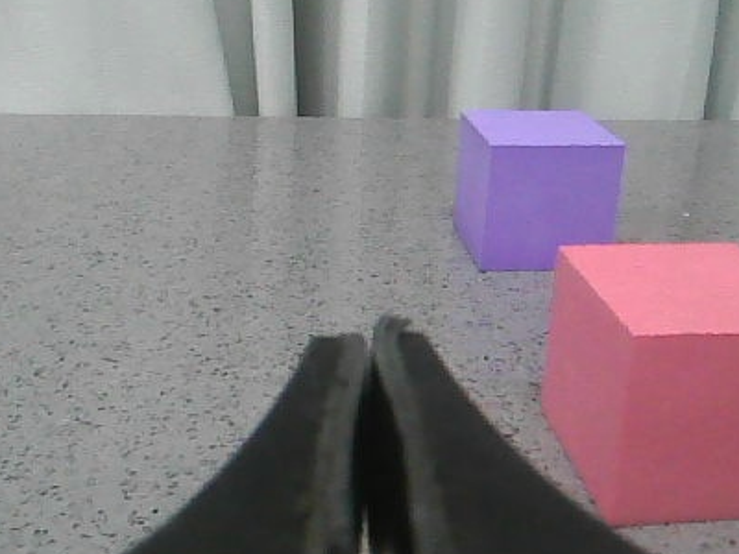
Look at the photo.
The point at x=39, y=460 sits 10.8 inches from the camera.
The camera is separated from the point at x=351, y=540 by 3.6 inches.
The estimated depth of the point at x=721, y=340 from the camera is 9.3 inches.
Seen from the camera, the point at x=150, y=213 lies at a depth of 18.1 inches.
The camera sees the point at x=28, y=305 at a depth of 14.3 inches.
The distance from the camera to the point at x=161, y=78 is 24.7 inches.
The distance between the lens and the point at x=309, y=117 is 26.4 inches.
